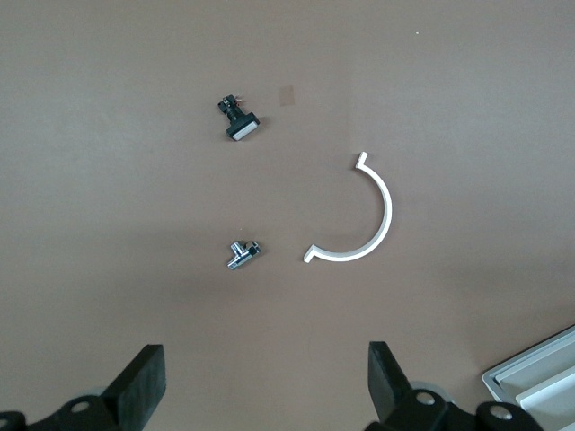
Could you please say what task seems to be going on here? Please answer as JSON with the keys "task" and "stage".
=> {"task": "probably picking up small parts from the surface", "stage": "gripper open, nothing held yet"}
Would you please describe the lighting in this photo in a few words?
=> Soft, fairly dim, with faint shadows
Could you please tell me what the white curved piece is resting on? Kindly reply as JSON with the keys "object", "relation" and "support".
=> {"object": "white curved piece", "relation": "on", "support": "plain brownish-grey surface"}
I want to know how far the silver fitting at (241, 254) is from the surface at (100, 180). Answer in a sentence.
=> The real-world distance between the silver fitting at (241, 254) and the surface at (100, 180) is approximately 26.3 centimetres.
